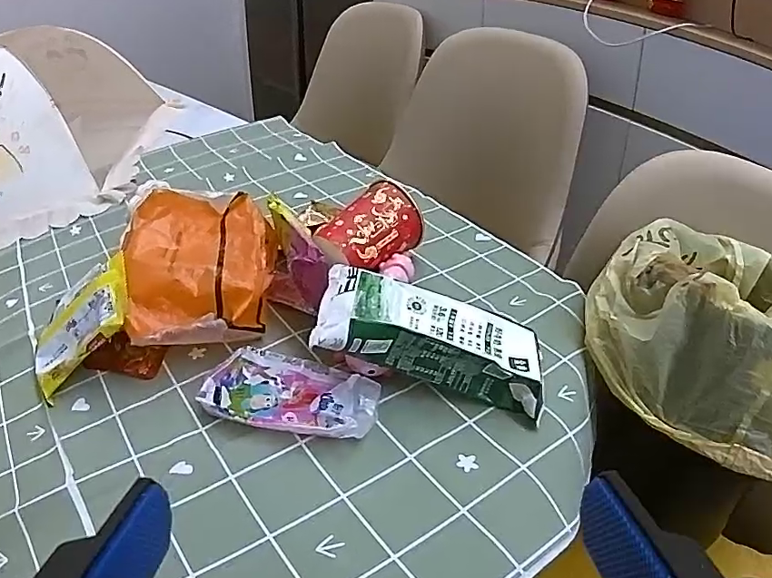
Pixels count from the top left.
Question: Relative to the crumpled orange bag @ 197,267, tell me if the yellow plastic bag @ 725,348 is right or left in the image.
Answer: right

Question: Moving the yellow snack packet toward the colourful plastic wrapper: is that a move to the left or to the right in this view?
Answer: right

Question: Which way, up or down in the image, would the red paper cup have to slide to end up at the yellow snack packet?
Answer: down

Question: Does the red paper cup need to move down or up in the image so that it reaches the yellow plastic bag @ 725,348?
Answer: down

Question: Look at the red paper cup: is the yellow plastic bag @ 725,348 to its left or its right in the photo?
Answer: right

Question: Pretend the robot grabs the yellow plastic bag @ 725,348 and brings it to the green-and-white milk carton @ 432,348. Does the gripper carry it left or right in the frame?
Answer: left

